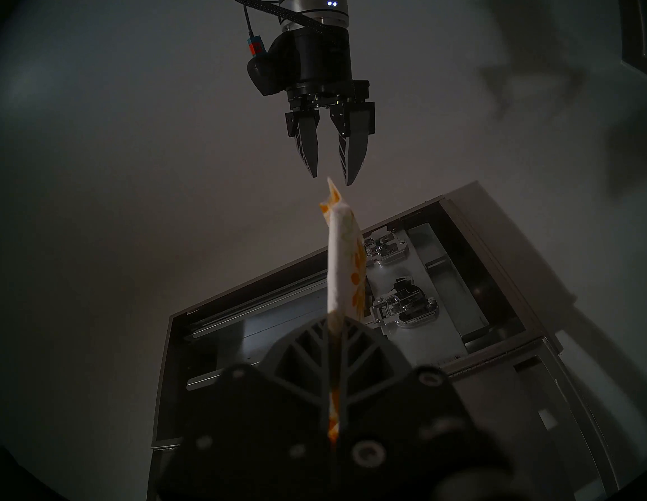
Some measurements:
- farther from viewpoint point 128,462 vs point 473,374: point 128,462
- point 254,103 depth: 592 mm
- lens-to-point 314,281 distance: 541 mm
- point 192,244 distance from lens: 826 mm
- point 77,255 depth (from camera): 795 mm
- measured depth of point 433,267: 438 mm
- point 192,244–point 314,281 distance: 486 mm
